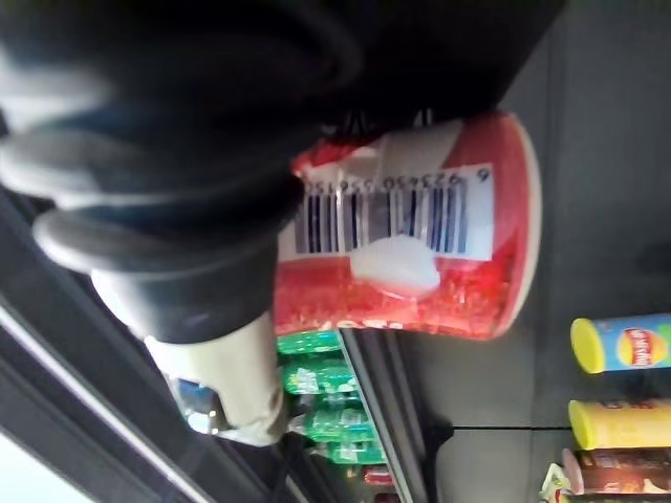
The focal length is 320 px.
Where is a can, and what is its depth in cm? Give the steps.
Position in the image: (632, 343)
Opposite edges: (620, 317), (623, 369)
Size in the image = sqrt((623 - 620)^2 + (369 - 317)^2) = 52 px
True size ≈ 5.5 cm
Distance from the camera = focal length * true size / size in the image = 320 * 5.5 / 52 = 33.8 cm
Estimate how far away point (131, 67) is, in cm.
4.0
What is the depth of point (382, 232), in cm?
8.4
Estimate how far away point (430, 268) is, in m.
0.082
